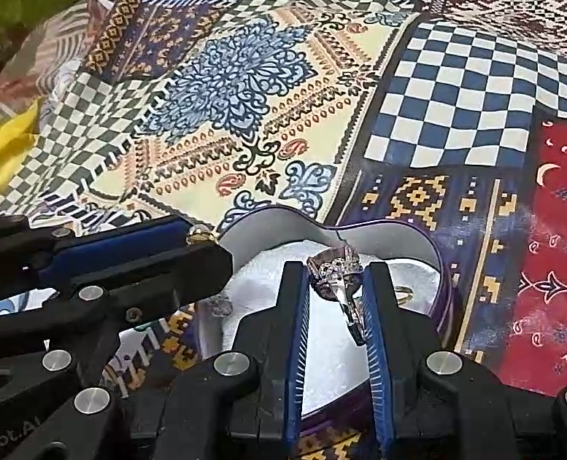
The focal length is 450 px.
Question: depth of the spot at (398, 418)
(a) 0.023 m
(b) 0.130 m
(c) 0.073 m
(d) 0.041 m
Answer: (c) 0.073 m

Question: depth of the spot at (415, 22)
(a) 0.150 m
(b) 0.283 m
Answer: (b) 0.283 m

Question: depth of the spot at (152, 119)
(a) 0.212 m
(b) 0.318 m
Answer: (b) 0.318 m

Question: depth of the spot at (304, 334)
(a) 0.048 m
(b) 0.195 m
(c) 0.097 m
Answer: (c) 0.097 m

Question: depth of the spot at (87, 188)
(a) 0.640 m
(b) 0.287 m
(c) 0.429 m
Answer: (b) 0.287 m

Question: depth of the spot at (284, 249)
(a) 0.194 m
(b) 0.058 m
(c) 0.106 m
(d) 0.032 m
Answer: (a) 0.194 m

